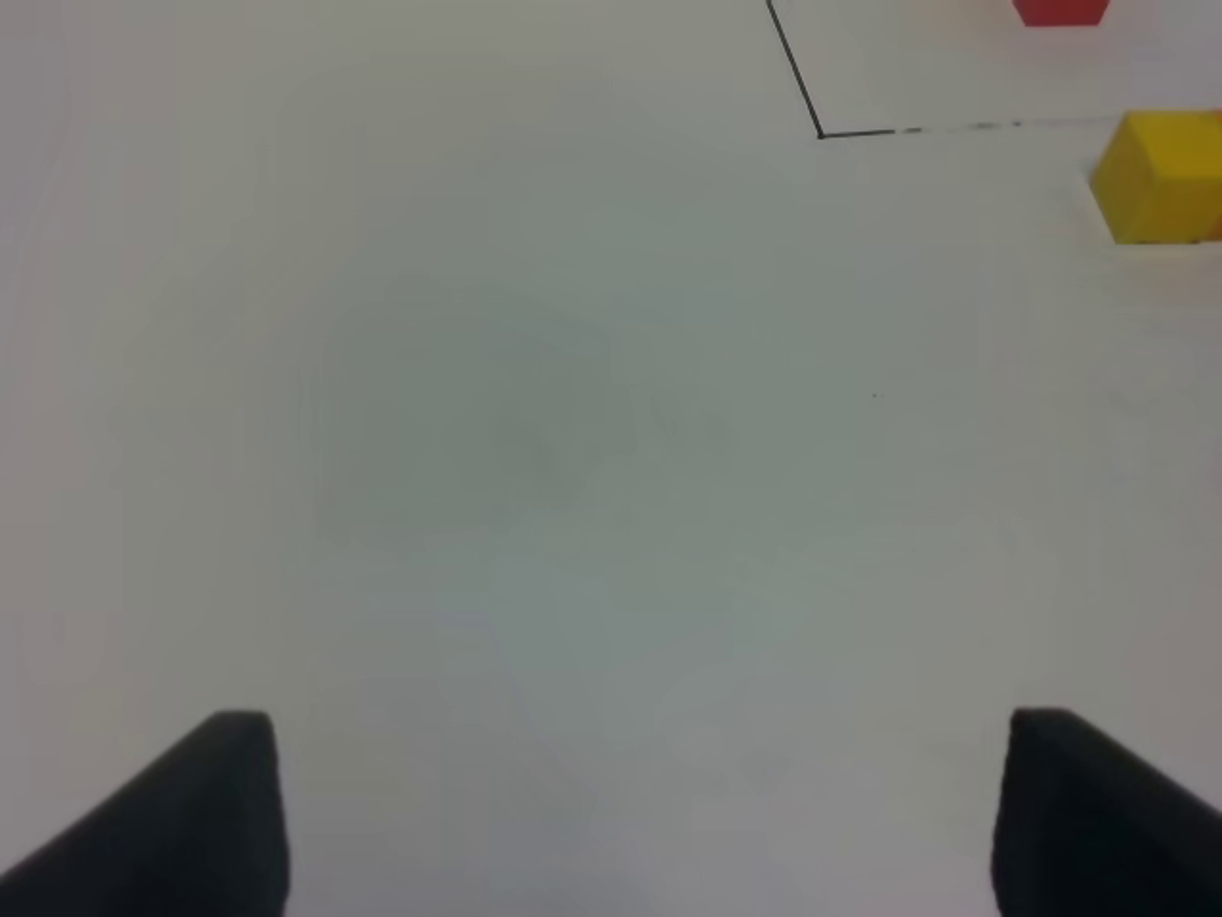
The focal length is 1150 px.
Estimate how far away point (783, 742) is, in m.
0.35
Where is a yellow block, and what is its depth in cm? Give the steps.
Location: (1156, 182)
Opposite edges: (1157, 111), (1157, 241)
Apparent span = 241 - 111 = 130 px
Physical span ≈ 5.3 cm
Depth = focal length · physical span / apparent span = 1150 · 5.3 / 130 = 46.9 cm
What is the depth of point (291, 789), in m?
0.34
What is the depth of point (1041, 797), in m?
0.11
